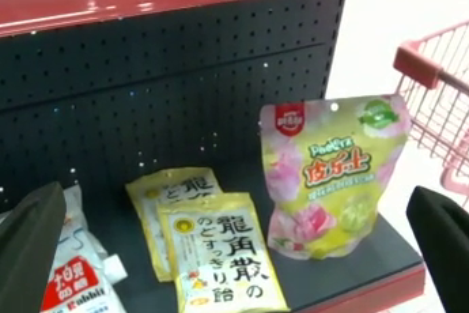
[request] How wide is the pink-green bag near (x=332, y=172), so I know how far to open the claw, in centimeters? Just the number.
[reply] 15.5
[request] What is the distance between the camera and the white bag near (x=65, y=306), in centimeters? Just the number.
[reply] 49.6
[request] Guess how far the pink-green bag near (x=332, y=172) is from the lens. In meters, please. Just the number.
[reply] 0.518
